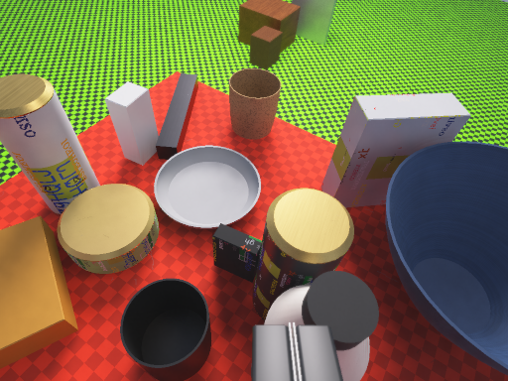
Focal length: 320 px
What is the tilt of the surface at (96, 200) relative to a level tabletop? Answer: 0 deg
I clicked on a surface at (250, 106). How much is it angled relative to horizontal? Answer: 89 deg
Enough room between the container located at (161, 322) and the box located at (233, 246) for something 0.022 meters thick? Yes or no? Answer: Yes
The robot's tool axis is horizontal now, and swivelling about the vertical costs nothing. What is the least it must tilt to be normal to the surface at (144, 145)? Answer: 0 deg
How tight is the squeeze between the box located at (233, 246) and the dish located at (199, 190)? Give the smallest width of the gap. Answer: 0.020 meters
